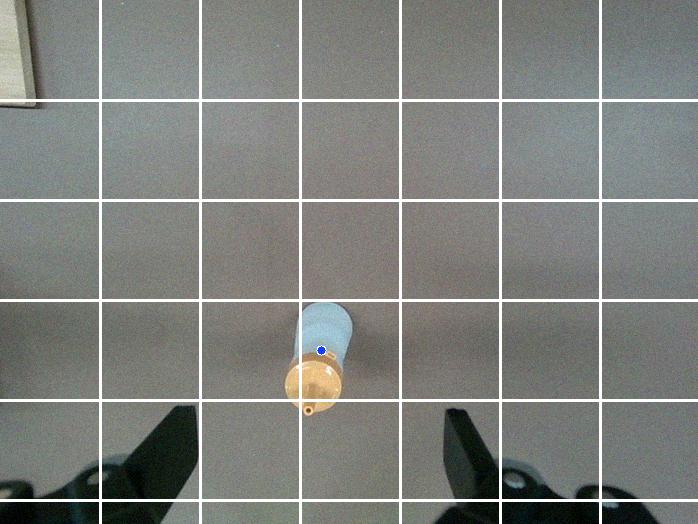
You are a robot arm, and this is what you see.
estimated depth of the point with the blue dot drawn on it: 42 centimetres
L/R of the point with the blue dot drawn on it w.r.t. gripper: left
